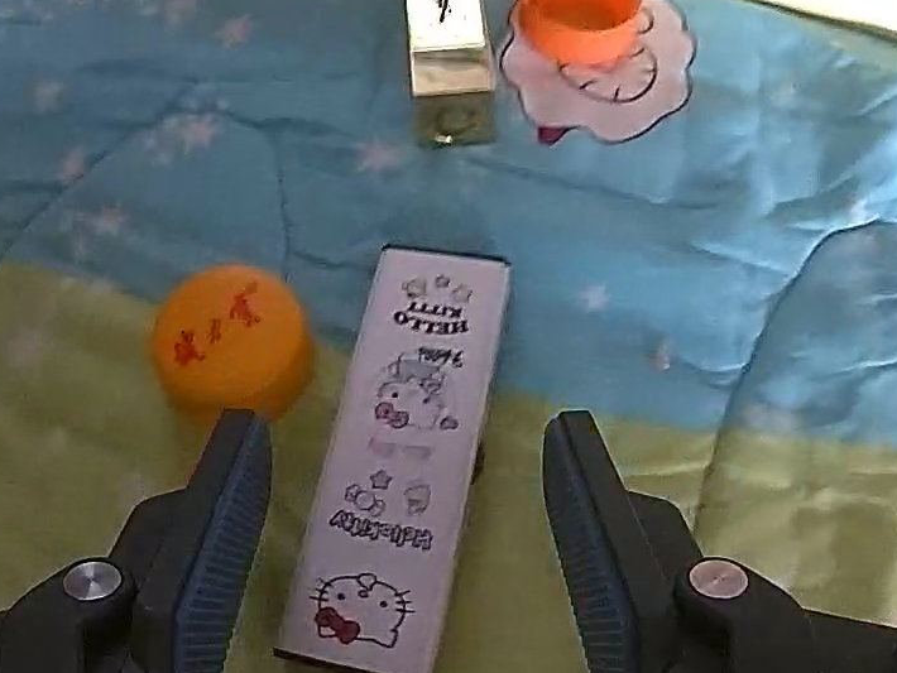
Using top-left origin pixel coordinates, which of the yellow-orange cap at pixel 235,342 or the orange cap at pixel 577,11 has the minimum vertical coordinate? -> the orange cap
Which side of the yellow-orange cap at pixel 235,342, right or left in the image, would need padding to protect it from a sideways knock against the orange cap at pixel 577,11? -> right
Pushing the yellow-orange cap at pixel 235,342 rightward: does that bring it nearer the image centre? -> yes
